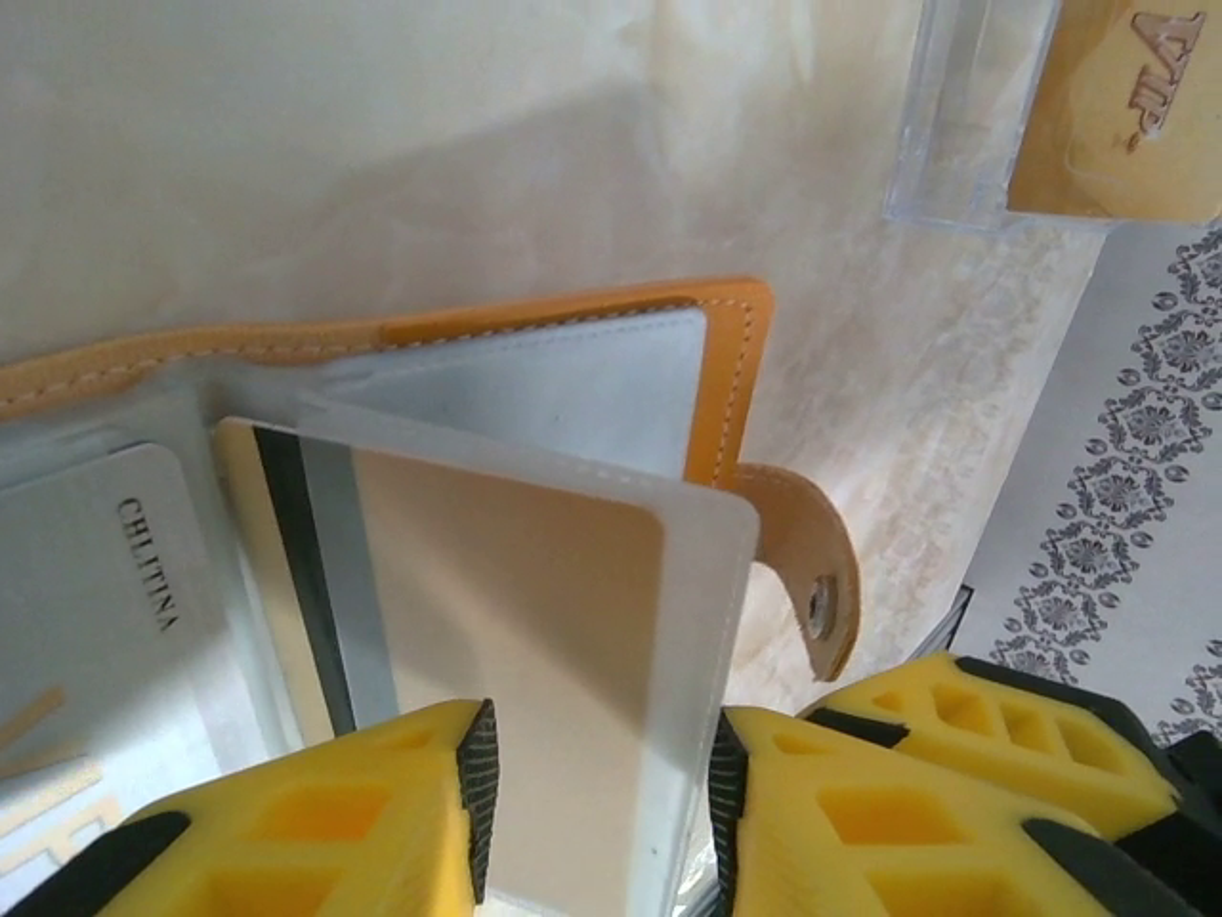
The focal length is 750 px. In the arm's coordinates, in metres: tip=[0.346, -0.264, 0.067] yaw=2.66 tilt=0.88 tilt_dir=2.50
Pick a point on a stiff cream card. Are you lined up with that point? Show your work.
Stiff cream card: pixel (514, 631)
Spot straight below the gripper: (578, 720)
Error right in the picture ≈ -0.001 m
Error up in the picture ≈ 0.011 m
Picture right, in the arm's axes = (cos(yaw), sin(yaw)) = (cos(2.66), sin(2.66)) = (-0.886, 0.463)
Picture up, in the arm's axes = (-sin(yaw), cos(yaw)) = (-0.463, -0.886)
Move = error right × picture right + error up × picture up = -0.001 × (-0.886, 0.463) + 0.011 × (-0.463, -0.886) = (-0.004, -0.010) m
New position = tip + move = (0.346, -0.264) + (-0.004, -0.010) = (0.342, -0.274) m
Distance to move = √((-0.004)² + (-0.010)²) = 0.011 m
Lined up (within 0.02 m)? 0.011 < 0.02, so yes
